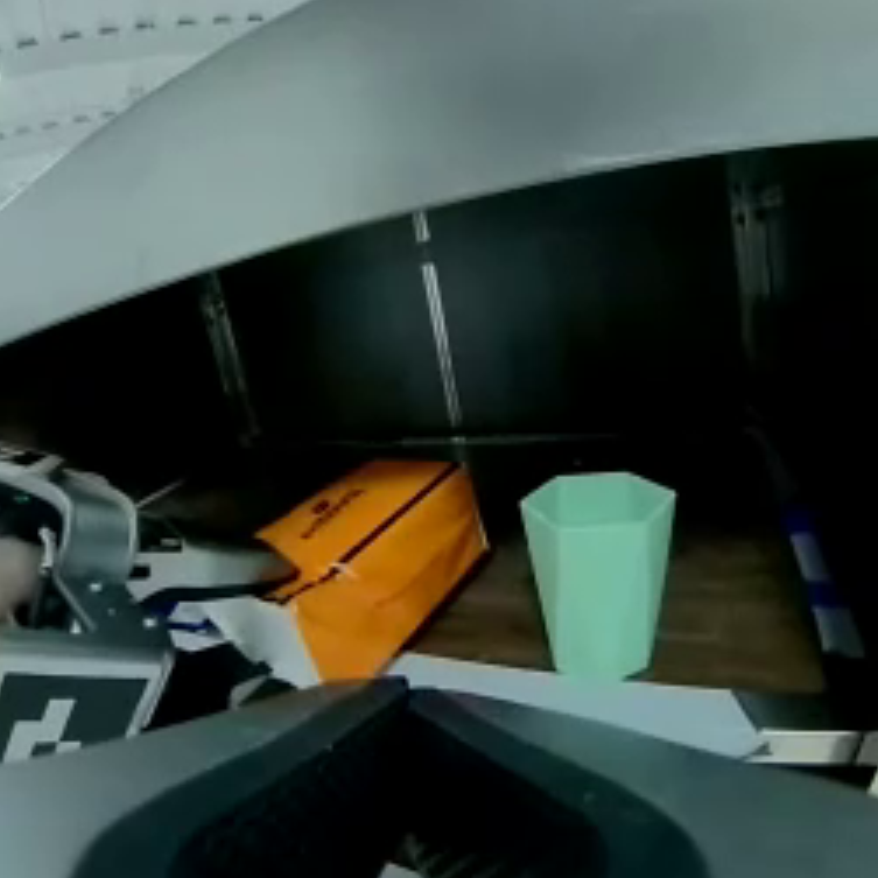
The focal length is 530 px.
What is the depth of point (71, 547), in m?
0.149
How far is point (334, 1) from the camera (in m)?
0.137
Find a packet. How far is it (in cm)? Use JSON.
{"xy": [358, 536], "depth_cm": 29.0}
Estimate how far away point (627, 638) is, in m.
0.235
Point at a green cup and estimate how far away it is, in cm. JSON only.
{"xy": [599, 571], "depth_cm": 22.3}
